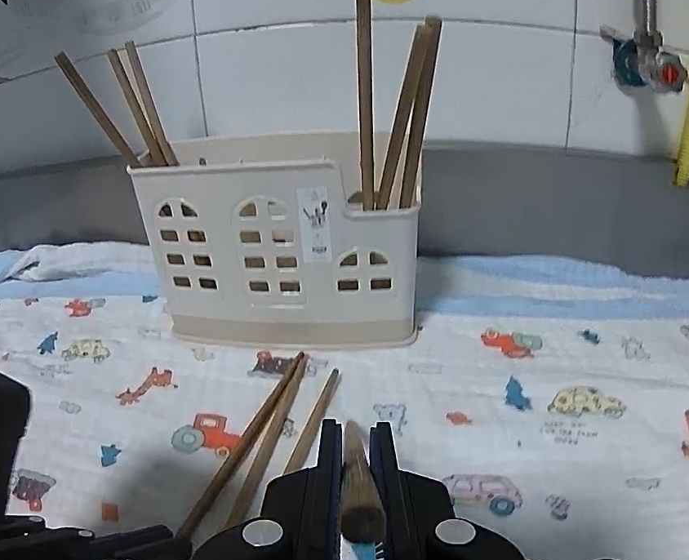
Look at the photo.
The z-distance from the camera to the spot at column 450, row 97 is 41 cm.
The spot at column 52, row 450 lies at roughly 28 cm from the camera.
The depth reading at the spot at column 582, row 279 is 43 cm.
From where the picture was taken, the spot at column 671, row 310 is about 38 cm away.
